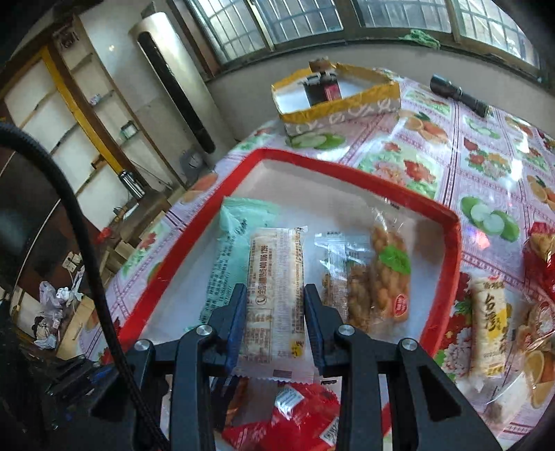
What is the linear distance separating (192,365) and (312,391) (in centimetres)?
7.0

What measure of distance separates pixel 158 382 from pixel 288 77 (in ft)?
1.81

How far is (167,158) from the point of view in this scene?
168.7 centimetres

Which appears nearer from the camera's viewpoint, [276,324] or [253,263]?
[276,324]

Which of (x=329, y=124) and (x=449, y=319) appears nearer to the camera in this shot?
(x=449, y=319)

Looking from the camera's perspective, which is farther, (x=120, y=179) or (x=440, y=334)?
(x=120, y=179)

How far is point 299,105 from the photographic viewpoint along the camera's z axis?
32.5 centimetres

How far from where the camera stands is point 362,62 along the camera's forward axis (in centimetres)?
77.9

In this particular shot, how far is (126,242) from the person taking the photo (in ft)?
3.17

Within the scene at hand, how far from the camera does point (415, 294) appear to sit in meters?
0.12

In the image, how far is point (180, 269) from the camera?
0.17 metres

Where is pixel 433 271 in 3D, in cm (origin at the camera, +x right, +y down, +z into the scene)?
(11.4, 2.6, 12.1)

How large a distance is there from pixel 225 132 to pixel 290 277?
185.7 cm

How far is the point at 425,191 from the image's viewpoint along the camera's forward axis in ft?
0.57

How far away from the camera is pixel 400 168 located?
0.622 feet

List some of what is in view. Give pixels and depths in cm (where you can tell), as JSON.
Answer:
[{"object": "black flashlight", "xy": [458, 94]}, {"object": "yellow-edged cardboard box", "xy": [340, 101], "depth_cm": 21.9}, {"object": "long pale wrapped snack bar", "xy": [276, 288], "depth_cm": 11.8}]

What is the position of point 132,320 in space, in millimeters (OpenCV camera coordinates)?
(-127, 77, 148)

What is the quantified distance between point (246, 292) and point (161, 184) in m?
1.97
